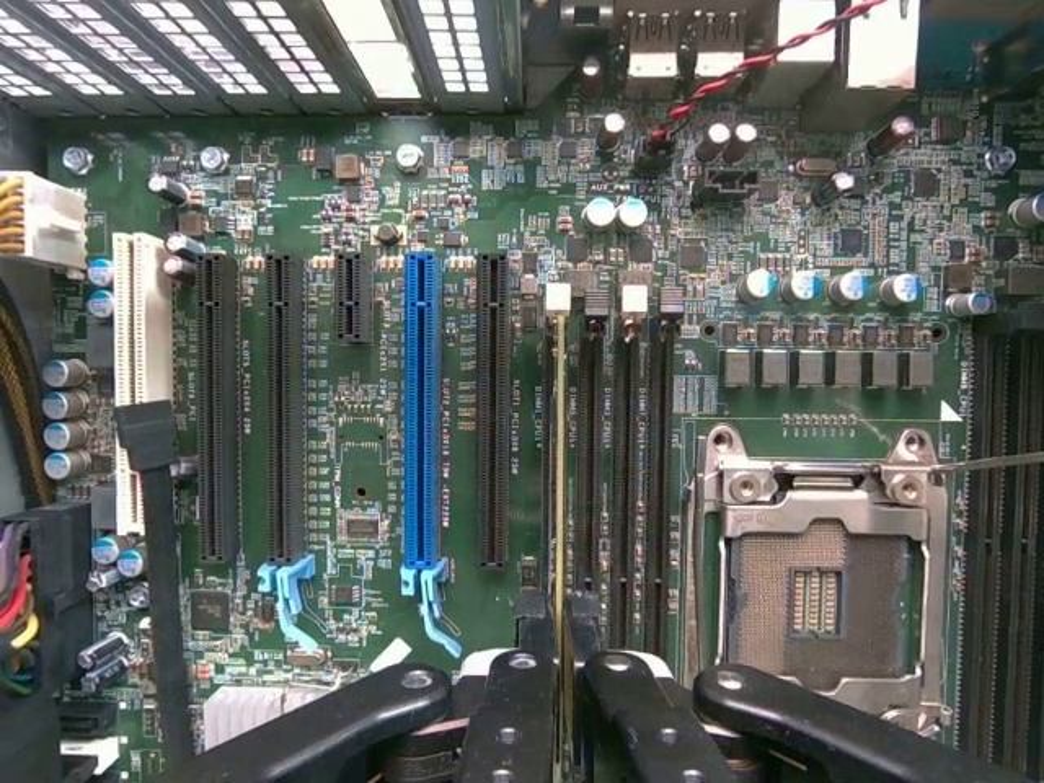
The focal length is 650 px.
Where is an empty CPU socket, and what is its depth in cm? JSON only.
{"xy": [824, 596], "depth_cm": 18.8}
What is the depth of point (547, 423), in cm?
18.9
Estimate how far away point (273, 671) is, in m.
0.196
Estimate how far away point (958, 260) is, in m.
0.186
